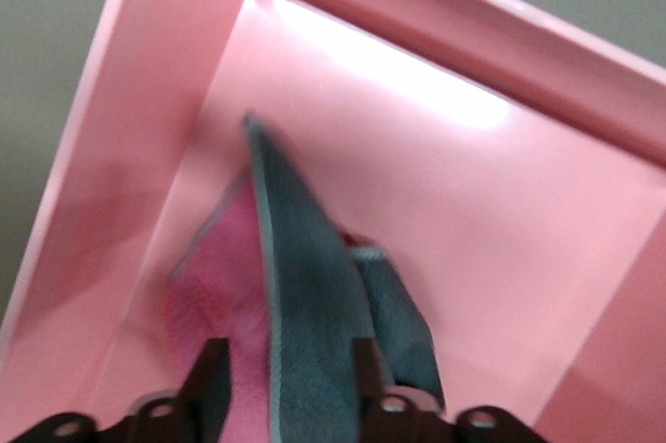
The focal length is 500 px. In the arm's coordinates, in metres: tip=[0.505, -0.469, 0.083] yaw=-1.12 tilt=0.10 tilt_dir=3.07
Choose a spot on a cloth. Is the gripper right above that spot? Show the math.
Cloth: pixel (307, 280)
Spot straight below the gripper: (304, 293)
Offset right in the image ≈ 0.002 m
Offset up in the image ≈ 0.006 m
Image right, in the arm's axes = (cos(yaw), sin(yaw)) = (cos(-1.12), sin(-1.12)) = (0.436, -0.900)
Image up, in the arm's axes = (-sin(yaw), cos(yaw)) = (0.900, 0.436)
Move = offset right × image right + offset up × image up = 0.002 × (0.436, -0.900) + 0.006 × (0.900, 0.436) = (0.006, 0.001) m
New position = tip + move = (0.505, -0.469) + (0.006, 0.001) = (0.511, -0.468) m
Distance to move = √(0.006² + 0.001²) = 0.006 m
Lined up (within 0.02 m)? 0.006 < 0.02, so yes
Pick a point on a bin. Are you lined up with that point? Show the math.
Bin: pixel (101, 204)
Spot straight below the gripper: (304, 293)
Offset right in the image ≈ -0.069 m
Offset up in the image ≈ 0.048 m
Image right, in the arm's axes = (cos(yaw), sin(yaw)) = (cos(-1.12), sin(-1.12)) = (0.436, -0.900)
Image up, in the arm's axes = (-sin(yaw), cos(yaw)) = (0.900, 0.436)
Move = offset right × image right + offset up × image up = -0.069 × (0.436, -0.900) + 0.048 × (0.900, 0.436) = (0.013, 0.083) m
New position = tip + move = (0.505, -0.469) + (0.013, 0.083) = (0.518, -0.386) m
Distance to move = √(0.013² + 0.083²) = 0.084 m
Lined up (within 0.02 m)? 0.084 ≥ 0.02, so no
